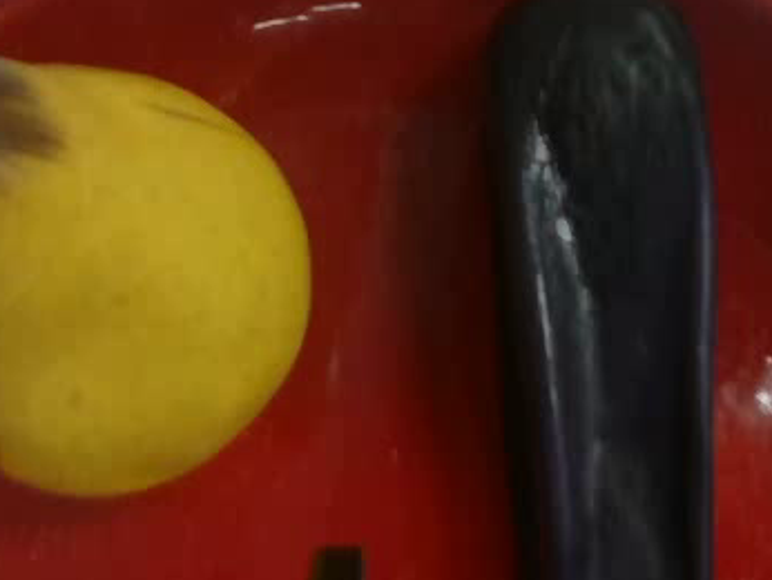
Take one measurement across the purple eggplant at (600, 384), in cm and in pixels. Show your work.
True size: about 3.5 cm
Opposite edges: (506, 390), (709, 378)
Size in the image = sqrt((709 - 506)^2 + (390 - 378)^2) = 203 px
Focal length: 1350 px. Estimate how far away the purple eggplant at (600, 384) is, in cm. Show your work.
Depth = focal length * true size / size in the image = 1350 * 3.5 / 203 = 23.3 cm
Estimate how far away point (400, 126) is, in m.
0.271
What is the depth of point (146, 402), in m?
0.216
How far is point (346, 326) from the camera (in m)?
0.267
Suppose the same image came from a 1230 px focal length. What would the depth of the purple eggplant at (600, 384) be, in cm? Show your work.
Depth = focal length * true size / size in the image = 1230 * 3.5 / 203 = 21.2 cm
